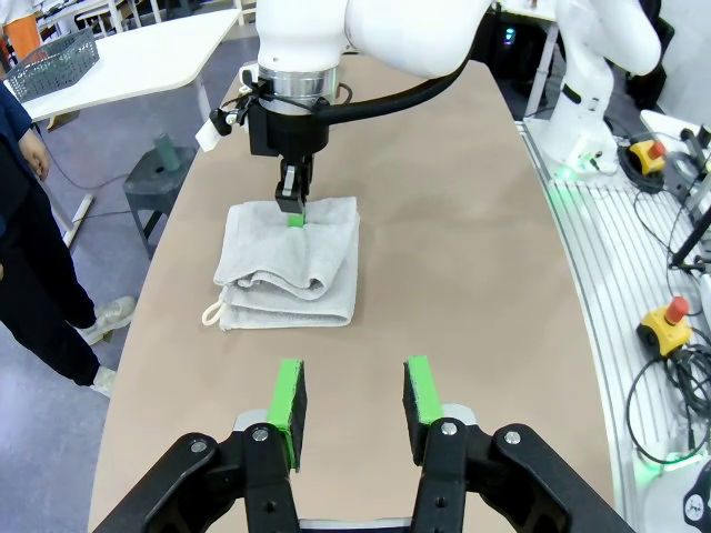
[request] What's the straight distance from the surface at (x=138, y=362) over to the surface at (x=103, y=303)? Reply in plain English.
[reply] Close to 134.7 cm.
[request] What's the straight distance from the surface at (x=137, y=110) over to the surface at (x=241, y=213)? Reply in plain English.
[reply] Close to 253.3 cm.
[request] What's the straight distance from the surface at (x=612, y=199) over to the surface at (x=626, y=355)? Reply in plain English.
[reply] Close to 40.2 cm.
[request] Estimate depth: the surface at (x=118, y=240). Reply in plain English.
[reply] 171.4 cm, roughly.
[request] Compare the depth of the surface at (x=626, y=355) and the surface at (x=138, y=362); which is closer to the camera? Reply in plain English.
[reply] Going with the surface at (x=138, y=362).
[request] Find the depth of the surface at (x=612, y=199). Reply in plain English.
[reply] It's about 79.6 cm away.
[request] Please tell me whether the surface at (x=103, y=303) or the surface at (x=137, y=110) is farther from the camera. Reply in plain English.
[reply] It's the surface at (x=137, y=110).
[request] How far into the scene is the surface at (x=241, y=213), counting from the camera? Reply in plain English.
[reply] I'd say 54.4 cm.
